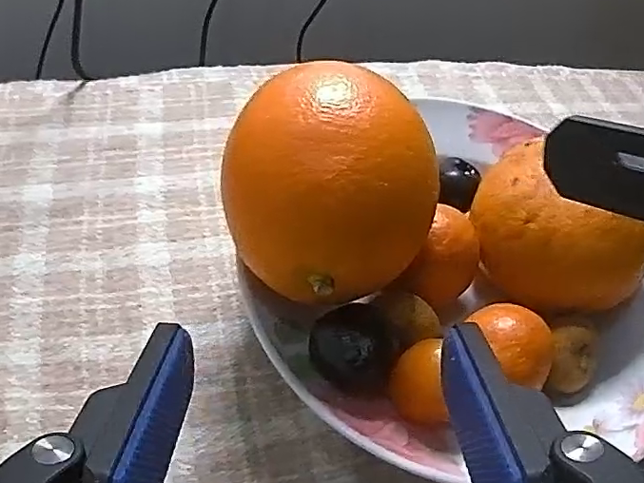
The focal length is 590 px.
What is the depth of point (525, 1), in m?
0.498
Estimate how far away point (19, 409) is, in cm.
16.3
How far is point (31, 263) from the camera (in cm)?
20.4
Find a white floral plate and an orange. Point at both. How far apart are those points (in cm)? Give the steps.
White floral plate: pixel (633, 406), depth: about 16.8 cm
Orange: pixel (331, 169), depth: about 14.8 cm
Difference in the image plane: about 13.0 cm
Depth difference = 16.8 - 14.8 = 2.0 cm
Straight-line distance = sqrt(difference in the image plane^2 + depth difference^2) = sqrt(13.0^2 + 2.0^2) = 13.2 cm
